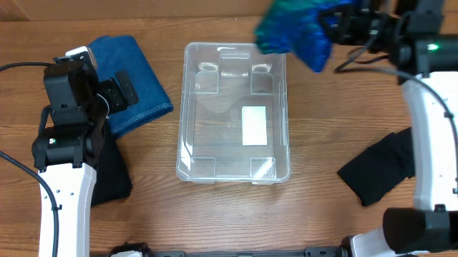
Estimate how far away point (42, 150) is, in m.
0.45
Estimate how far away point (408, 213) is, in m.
0.43
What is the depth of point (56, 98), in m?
0.48
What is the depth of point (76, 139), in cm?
45.3
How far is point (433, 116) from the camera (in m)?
0.42
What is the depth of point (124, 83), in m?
0.62
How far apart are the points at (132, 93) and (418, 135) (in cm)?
49.2
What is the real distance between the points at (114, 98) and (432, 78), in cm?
51.9
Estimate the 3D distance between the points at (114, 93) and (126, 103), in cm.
3.2
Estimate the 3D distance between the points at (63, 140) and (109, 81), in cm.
18.0
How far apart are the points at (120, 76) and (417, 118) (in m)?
0.51
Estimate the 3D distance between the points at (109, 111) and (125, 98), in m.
0.04
